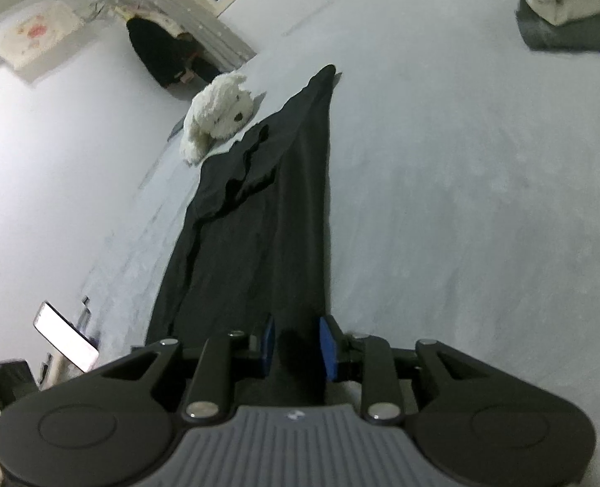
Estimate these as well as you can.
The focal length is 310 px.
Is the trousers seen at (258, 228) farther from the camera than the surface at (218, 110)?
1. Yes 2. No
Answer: 2
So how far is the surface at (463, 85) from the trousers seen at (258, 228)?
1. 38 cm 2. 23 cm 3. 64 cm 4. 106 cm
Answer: 2
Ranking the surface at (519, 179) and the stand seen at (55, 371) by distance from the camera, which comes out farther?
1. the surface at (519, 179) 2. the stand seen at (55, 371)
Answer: 2
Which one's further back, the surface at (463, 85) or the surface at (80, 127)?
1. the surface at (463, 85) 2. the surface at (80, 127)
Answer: 2
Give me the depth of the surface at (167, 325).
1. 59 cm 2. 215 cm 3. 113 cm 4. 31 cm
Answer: 4
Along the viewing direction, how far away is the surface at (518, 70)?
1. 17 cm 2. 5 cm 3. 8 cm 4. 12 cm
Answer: 1
